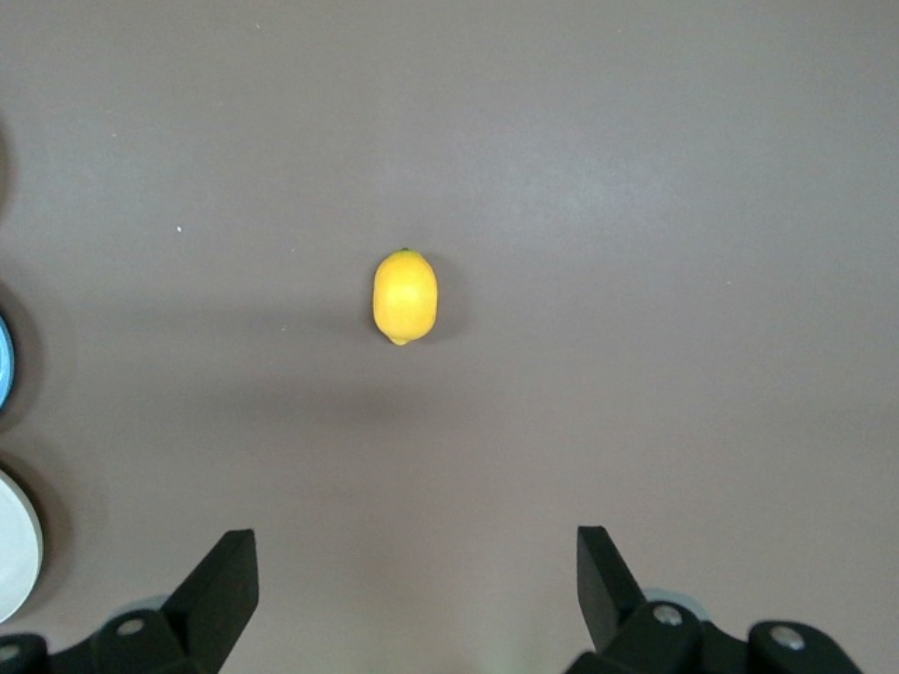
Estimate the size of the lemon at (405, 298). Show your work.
Actual size: about 9.1 cm
Endpoints: (405, 249), (405, 343)
Size in pixels = 343 - 249 = 94 px
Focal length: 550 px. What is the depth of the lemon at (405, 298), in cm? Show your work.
Depth = focal length * actual size / size in pixels = 550 * 9.1 / 94 = 53.2 cm
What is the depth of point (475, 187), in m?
0.541
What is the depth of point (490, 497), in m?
0.602
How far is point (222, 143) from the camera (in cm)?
53.9
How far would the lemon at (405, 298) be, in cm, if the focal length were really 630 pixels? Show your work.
Depth = focal length * actual size / size in pixels = 630 * 9.1 / 94 = 61.0 cm
